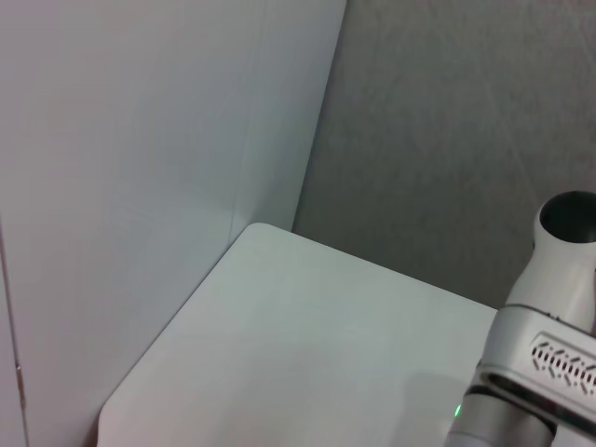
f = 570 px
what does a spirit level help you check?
it helps you check whether a surface is perfectly horizontal or vertical.
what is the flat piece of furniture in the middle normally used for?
it's a table, normally used for putting things on or working at.
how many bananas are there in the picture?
there are no bananas in the picture.
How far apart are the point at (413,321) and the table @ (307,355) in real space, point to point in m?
It's about 0.161 meters.
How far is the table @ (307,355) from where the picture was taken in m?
0.655 meters or so.
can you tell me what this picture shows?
a bare white tabletop next to a pale upright panel, with a grey floor behind it and a white and grey device with a round dark opening at the lower right.
